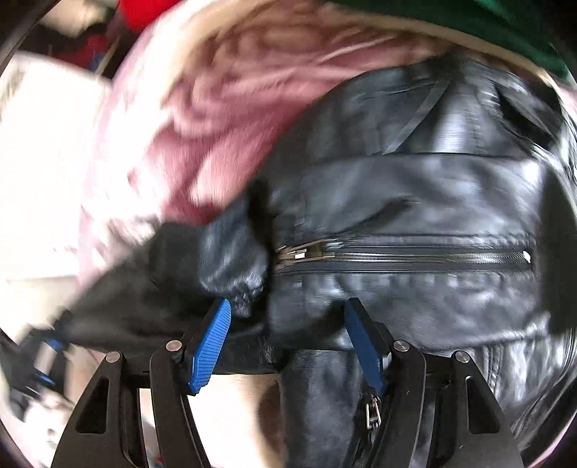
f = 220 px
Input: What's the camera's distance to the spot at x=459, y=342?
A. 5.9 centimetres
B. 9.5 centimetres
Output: B
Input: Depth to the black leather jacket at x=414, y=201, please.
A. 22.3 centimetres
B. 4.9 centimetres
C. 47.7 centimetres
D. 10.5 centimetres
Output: D
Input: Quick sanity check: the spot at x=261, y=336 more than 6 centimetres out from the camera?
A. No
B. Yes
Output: B
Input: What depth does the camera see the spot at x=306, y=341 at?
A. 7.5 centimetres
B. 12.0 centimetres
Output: B
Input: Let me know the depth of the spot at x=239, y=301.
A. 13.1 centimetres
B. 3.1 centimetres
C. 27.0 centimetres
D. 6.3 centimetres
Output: A
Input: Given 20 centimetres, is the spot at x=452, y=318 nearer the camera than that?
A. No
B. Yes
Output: B
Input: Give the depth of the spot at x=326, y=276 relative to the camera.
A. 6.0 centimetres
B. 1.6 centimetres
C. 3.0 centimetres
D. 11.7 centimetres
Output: D
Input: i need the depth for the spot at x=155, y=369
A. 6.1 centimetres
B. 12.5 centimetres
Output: A
